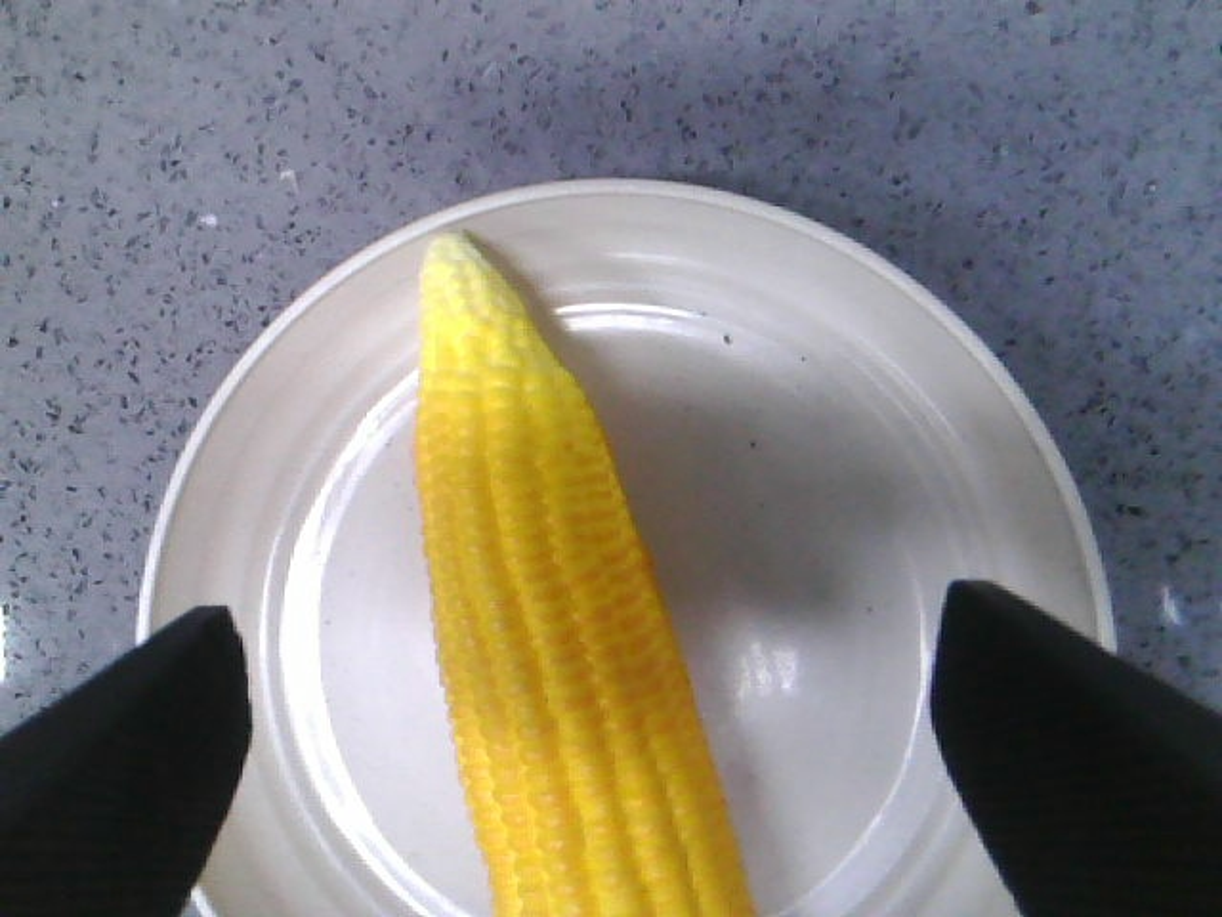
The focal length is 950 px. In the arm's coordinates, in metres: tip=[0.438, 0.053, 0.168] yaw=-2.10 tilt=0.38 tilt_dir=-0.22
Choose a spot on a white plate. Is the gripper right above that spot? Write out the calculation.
White plate: pixel (833, 457)
Spot straight below the gripper: (619, 583)
Error right in the picture ≈ 0.044 m
Error up in the picture ≈ 0.022 m
Picture right, in the arm's axes = (cos(yaw), sin(yaw)) = (cos(-2.10), sin(-2.10)) = (-0.505, -0.863)
Picture up, in the arm's axes = (-sin(yaw), cos(yaw)) = (0.863, -0.505)
Move = error right × picture right + error up × picture up = 0.044 × (-0.505, -0.863) + 0.022 × (0.863, -0.505) = (-0.003, -0.049) m
Goal = tip + move = (0.438, 0.053) + (-0.003, -0.049) = (0.435, 0.004) m
Length of the move = √((-0.003)² + (-0.049)²) = 0.049 m
Lined up (within 0.02 m)? 0.049 ≥ 0.02, so no
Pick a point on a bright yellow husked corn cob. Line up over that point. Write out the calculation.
Bright yellow husked corn cob: pixel (596, 803)
Spot straight below the gripper: (619, 583)
Error right in the picture ≈ -0.003 m
Error up in the picture ≈ -0.036 m
Picture right, in the arm's axes = (cos(yaw), sin(yaw)) = (cos(-2.10), sin(-2.10)) = (-0.505, -0.863)
Picture up, in the arm's axes = (-sin(yaw), cos(yaw)) = (0.863, -0.505)
Move = error right × picture right + error up × picture up = -0.003 × (-0.505, -0.863) + (-0.036) × (0.863, -0.505) = (-0.030, 0.021) m
Goal = tip + move = (0.438, 0.053) + (-0.030, 0.021) = (0.408, 0.074) m
Length of the move = √((-0.030)² + 0.021²) = 0.037 m
Lined up before moving (within 0.02 m)? 0.037 ≥ 0.02, so no
